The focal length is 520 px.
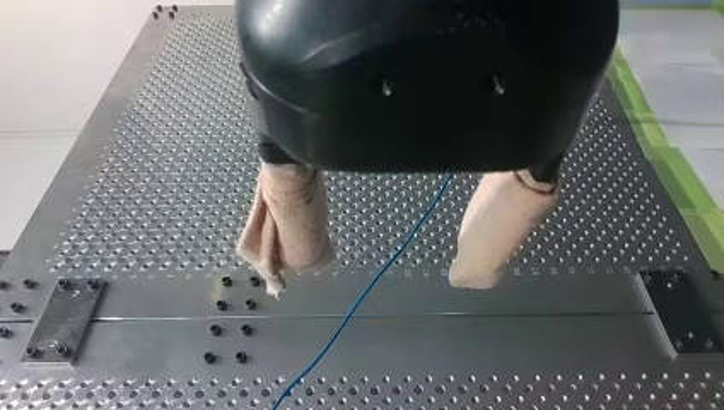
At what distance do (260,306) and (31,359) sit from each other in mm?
221

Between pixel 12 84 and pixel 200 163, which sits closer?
pixel 200 163

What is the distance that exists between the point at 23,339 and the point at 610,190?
69.2 centimetres

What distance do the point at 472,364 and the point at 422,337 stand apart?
55 millimetres

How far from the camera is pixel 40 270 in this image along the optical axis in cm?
58.4

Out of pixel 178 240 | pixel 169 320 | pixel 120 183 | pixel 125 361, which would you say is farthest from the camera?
pixel 120 183

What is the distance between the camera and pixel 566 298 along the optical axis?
555 millimetres

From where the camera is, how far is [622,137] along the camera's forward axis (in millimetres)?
742

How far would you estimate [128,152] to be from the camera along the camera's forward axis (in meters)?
0.726

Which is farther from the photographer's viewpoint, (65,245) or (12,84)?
(12,84)

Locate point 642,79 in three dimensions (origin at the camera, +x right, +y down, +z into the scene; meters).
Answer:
(0.448, -0.231, 0.849)

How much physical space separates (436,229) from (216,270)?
0.853ft

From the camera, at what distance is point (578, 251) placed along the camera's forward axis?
598mm

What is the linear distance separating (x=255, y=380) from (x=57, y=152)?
55.1 centimetres

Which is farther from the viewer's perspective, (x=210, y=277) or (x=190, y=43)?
(x=190, y=43)

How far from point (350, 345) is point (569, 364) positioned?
212mm

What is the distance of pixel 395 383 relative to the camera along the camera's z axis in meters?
0.489

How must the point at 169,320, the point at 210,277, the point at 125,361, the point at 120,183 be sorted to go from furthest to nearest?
1. the point at 120,183
2. the point at 210,277
3. the point at 169,320
4. the point at 125,361

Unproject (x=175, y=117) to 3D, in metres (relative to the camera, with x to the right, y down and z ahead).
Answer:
(-0.289, -0.156, 0.781)

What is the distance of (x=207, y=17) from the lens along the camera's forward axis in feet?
3.229

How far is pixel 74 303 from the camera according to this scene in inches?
21.63

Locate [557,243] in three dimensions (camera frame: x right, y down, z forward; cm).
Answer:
(22.1, 2.6, 60.8)

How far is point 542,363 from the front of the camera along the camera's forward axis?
503mm
